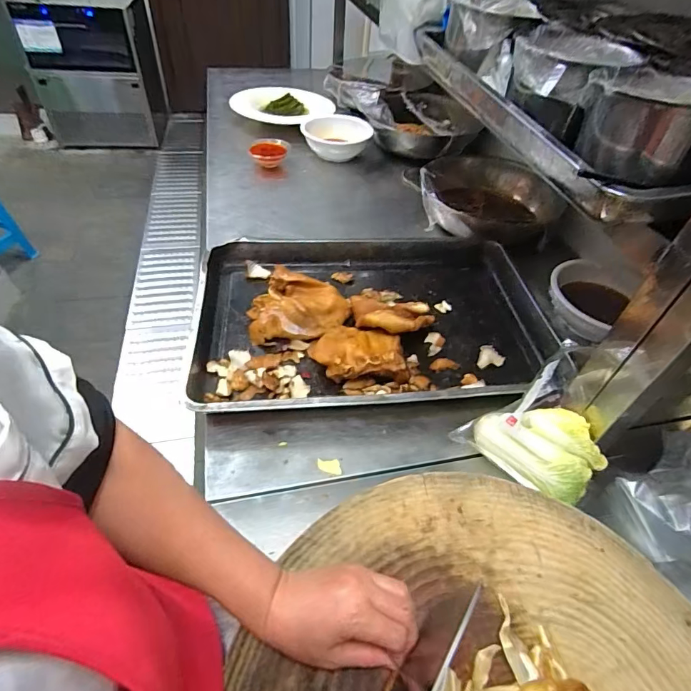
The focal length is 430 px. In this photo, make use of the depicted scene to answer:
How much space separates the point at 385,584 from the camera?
36.4 cm

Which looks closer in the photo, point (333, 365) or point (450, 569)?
point (450, 569)

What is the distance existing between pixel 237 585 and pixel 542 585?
0.968ft

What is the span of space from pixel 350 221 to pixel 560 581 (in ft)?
2.642

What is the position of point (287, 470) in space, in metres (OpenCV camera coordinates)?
(-0.077, 0.166, 0.571)

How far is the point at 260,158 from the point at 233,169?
0.295ft

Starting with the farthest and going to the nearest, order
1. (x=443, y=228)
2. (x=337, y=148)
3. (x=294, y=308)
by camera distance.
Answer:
(x=337, y=148)
(x=443, y=228)
(x=294, y=308)

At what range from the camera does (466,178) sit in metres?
1.042

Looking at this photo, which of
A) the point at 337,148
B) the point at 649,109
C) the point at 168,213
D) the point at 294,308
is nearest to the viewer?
the point at 649,109

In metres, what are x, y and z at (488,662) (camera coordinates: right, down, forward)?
(0.125, 0.276, 0.375)

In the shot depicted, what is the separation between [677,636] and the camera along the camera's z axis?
15.69 inches

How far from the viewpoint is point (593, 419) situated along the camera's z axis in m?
0.565

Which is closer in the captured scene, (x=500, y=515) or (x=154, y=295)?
(x=500, y=515)

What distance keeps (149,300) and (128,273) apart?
0.320 meters

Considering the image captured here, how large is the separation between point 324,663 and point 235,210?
923mm

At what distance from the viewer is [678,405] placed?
0.714 meters

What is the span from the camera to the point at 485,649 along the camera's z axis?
38.2 cm

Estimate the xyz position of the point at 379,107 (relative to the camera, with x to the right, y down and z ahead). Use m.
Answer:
(0.095, -0.669, 1.208)

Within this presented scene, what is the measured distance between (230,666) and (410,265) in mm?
722

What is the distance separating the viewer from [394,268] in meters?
0.870

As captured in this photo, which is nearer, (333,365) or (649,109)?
(649,109)

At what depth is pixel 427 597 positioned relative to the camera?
0.408m

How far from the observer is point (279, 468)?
0.572m
